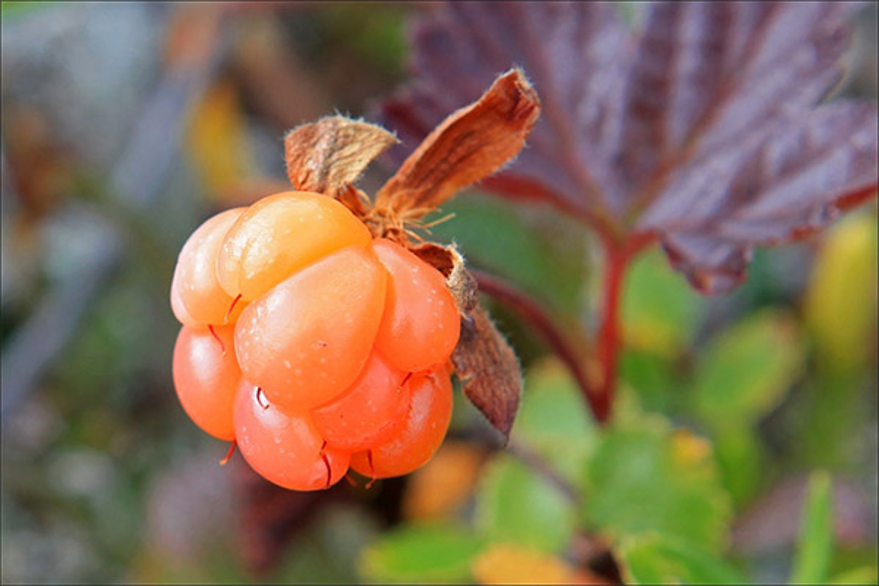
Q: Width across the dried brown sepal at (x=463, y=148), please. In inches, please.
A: 0.2 inches
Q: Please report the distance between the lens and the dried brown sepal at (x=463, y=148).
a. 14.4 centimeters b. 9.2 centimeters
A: b
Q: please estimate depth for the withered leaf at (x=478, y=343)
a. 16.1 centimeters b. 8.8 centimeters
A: b
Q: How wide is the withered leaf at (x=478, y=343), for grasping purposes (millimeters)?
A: 3 millimeters
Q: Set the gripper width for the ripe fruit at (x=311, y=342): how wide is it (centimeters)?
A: 1.9 centimeters
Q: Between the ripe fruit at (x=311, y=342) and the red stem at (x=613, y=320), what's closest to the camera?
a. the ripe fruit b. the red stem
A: a
